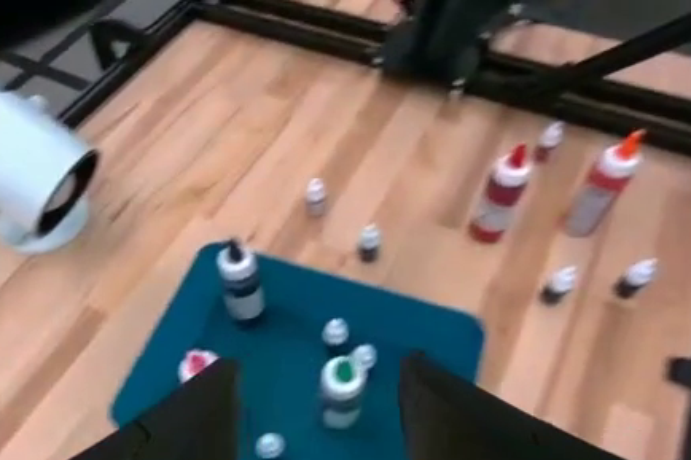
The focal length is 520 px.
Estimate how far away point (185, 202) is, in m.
0.59
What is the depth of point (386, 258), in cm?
53.4
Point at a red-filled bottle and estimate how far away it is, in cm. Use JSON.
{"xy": [511, 174], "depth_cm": 45.7}
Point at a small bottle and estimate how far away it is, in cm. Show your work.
Position in the image: (613, 169)
Edge pixels: (568, 233), (642, 130)
Span in the image = sqrt((642 - 568)^2 + (233 - 130)^2) = 127 px
Physical span ≈ 12.1 cm
Depth = focal length * physical span / span in the image = 520 * 12.1 / 127 = 49.5 cm
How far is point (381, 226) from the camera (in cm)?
55.6
